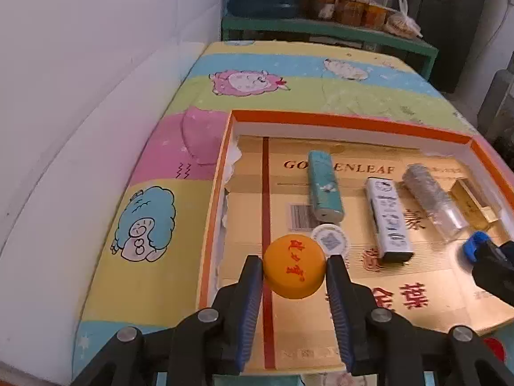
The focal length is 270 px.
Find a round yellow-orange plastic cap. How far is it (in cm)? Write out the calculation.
Pixel: (295, 262)
Edges: (294, 234), (294, 298)
Size in pixels = 298 - 234 = 64 px
Real size ≈ 3.0 cm
Distance from the camera = focal length · real size / size in pixels = 270 · 3.0 / 64 = 12.7 cm
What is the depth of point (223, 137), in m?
0.22
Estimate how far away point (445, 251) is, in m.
0.20
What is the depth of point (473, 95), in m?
1.78
